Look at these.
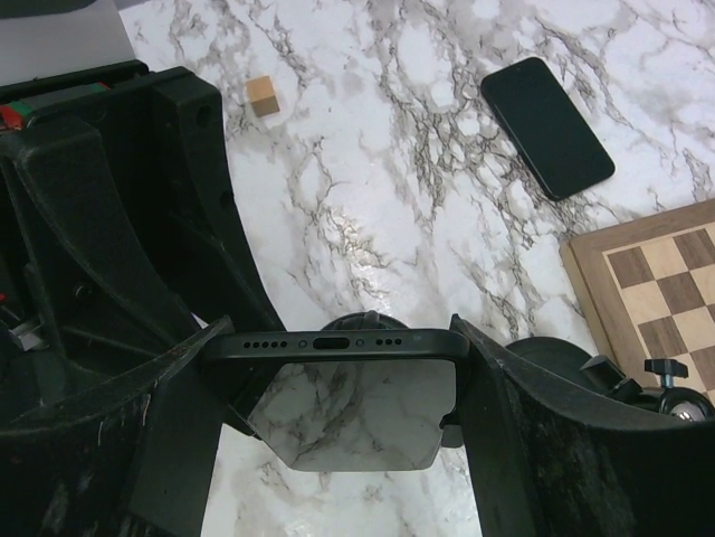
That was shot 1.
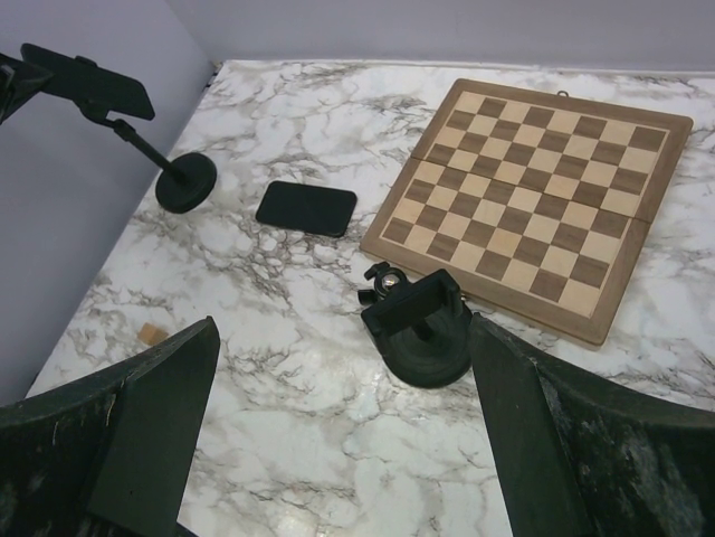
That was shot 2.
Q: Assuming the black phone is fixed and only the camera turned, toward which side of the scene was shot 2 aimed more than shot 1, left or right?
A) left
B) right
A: B) right
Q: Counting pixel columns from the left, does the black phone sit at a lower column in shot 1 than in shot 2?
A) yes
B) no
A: B) no
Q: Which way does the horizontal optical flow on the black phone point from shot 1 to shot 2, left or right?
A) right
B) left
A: B) left
